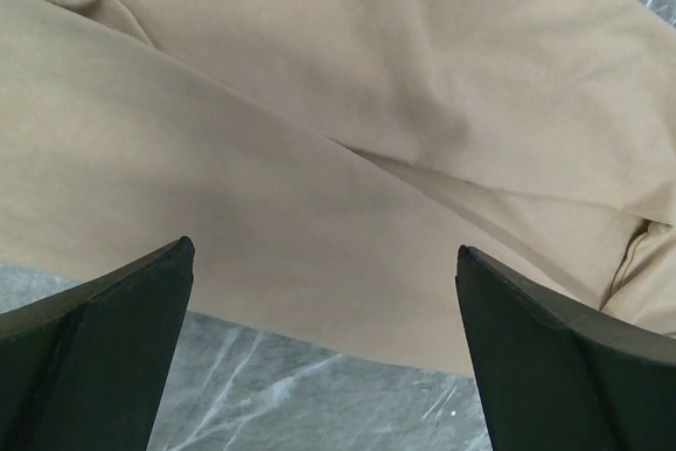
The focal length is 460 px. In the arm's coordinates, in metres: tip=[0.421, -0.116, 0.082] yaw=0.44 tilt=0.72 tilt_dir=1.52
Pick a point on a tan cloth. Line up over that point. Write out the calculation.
Tan cloth: at (339, 99)
Where the gripper would land: (274, 203)
Error right in the picture ≈ 0.031 m
Error up in the picture ≈ 0.046 m
Picture right, in the arm's axes = (cos(yaw), sin(yaw)) = (cos(0.44), sin(0.44)) = (0.905, 0.426)
Picture up, in the arm's axes = (-sin(yaw), cos(yaw)) = (-0.426, 0.905)
Move = error right · picture right + error up · picture up = 0.031 · (0.905, 0.426) + 0.046 · (-0.426, 0.905) = (0.008, 0.055) m
Goal = tip + move = (0.421, -0.116) + (0.008, 0.055) = (0.429, -0.061) m
Distance to move = √(0.008² + 0.055²) = 0.056 m
Lined up before the move (within 0.02 m)? 0.056 ≥ 0.02, so no
